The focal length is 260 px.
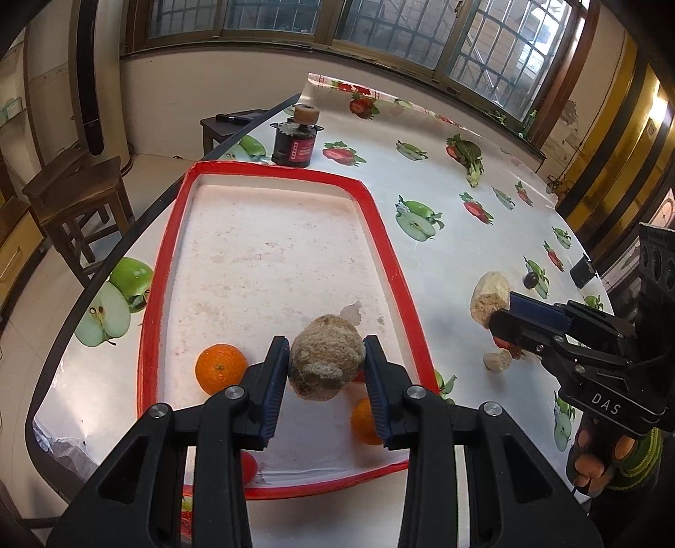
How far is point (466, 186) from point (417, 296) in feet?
1.191

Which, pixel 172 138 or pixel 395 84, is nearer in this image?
pixel 395 84

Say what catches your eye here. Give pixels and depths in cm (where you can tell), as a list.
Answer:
- small black box (583, 270)
- wooden stool (76, 198)
- red-rimmed tray (382, 236): 25.9 cm

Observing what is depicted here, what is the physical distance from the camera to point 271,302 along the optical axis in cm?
20.8

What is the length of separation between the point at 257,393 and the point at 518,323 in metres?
0.146

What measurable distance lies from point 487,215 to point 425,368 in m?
0.379

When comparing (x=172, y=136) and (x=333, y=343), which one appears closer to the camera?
(x=333, y=343)

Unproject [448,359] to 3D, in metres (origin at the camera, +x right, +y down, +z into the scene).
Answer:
(0.119, 0.079, 0.221)

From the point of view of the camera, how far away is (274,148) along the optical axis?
334 mm

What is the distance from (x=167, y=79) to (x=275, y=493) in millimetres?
1894

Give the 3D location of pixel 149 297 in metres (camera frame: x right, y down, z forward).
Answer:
(-0.120, 0.015, 0.149)

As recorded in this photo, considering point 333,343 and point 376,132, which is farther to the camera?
point 376,132

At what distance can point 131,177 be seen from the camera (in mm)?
1336

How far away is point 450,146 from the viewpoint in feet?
1.835

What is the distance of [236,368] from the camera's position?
14.5cm

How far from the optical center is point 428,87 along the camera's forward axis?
3.171 ft

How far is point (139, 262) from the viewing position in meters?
0.189

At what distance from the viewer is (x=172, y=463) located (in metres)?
0.052
